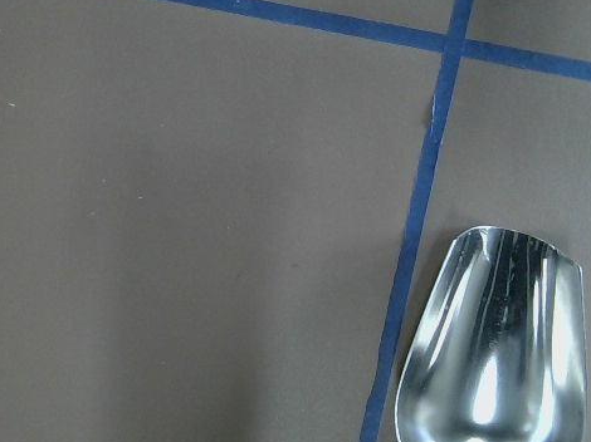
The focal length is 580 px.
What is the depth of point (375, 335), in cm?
33.7
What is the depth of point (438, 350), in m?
0.320
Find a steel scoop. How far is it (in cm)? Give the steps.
Location: (492, 387)
Endpoints: (399, 388), (585, 388)
Apparent size = 585 - 399 = 186 px
Actual size: about 9.8 cm
Depth = focal length * actual size / apparent size = 580 * 9.8 / 186 = 30.6 cm
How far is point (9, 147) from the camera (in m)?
0.339
